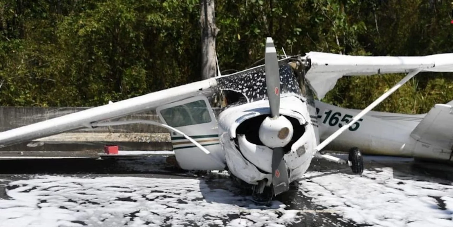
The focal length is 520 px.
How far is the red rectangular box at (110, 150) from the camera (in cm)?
1232.0
